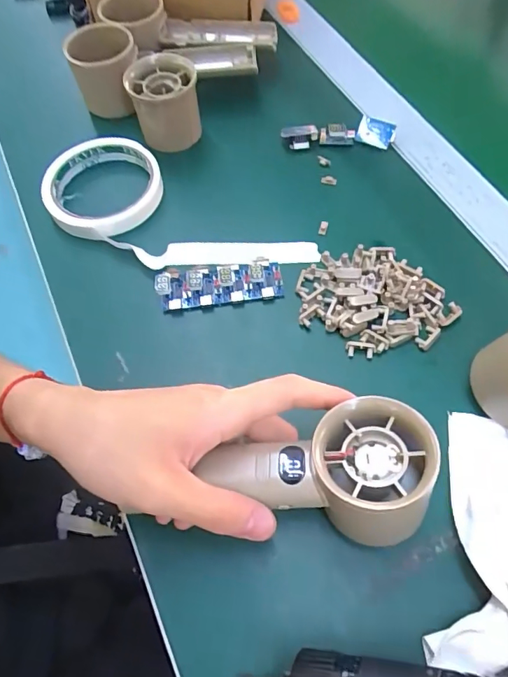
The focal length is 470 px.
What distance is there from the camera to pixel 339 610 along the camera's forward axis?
0.243 meters

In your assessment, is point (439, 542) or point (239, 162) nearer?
point (439, 542)

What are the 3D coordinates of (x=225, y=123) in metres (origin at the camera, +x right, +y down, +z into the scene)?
(-0.025, -0.186, 0.410)

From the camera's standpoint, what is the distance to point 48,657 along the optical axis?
0.331 metres

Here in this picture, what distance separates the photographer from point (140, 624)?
1.153ft

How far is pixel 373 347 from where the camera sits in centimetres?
30.8

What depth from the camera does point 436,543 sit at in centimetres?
25.8

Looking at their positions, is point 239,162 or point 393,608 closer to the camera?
point 393,608

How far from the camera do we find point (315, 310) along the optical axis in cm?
32.1

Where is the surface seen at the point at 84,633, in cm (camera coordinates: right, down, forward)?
(-12.3, 21.3, 34.2)

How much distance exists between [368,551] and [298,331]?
14.0cm

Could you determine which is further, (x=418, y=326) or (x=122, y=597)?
(x=122, y=597)

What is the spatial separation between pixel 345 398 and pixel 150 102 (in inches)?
10.75

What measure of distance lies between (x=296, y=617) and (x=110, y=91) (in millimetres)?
402

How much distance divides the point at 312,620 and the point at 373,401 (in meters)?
0.117

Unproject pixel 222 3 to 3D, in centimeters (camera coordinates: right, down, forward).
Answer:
(-2.8, -29.8, 42.1)

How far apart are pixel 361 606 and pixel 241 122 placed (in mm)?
369

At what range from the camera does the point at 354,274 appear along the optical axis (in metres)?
0.326

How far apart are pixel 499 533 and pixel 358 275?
6.87 inches

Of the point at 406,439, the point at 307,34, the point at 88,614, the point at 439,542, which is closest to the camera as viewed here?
the point at 406,439

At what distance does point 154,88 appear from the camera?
14.66 inches

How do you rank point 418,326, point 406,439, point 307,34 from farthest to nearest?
1. point 307,34
2. point 418,326
3. point 406,439

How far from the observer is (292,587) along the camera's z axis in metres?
0.251
